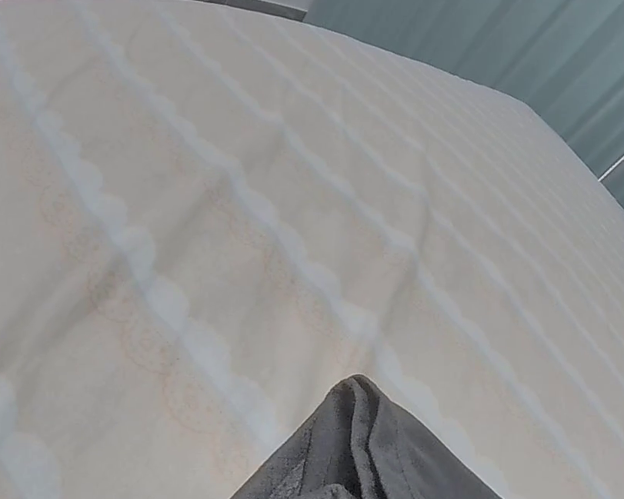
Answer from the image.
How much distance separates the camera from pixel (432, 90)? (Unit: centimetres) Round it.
63 cm or so.
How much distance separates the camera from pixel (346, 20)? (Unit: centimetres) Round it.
200 cm or so.
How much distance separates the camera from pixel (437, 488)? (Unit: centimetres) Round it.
13 cm or so.
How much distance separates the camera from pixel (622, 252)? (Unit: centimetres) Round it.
62 cm or so.
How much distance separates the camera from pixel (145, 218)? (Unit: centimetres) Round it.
20 cm or so.
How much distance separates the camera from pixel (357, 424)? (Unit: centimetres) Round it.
14 cm or so.
